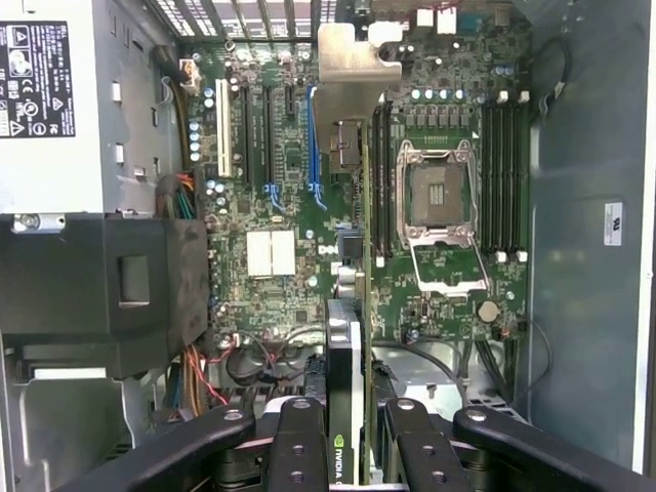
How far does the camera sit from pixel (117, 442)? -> 368 millimeters
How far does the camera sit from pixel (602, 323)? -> 285 millimeters
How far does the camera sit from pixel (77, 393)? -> 310 millimeters
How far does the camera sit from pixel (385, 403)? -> 113 millimeters
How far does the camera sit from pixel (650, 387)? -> 250 millimeters
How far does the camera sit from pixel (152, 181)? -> 307 millimeters
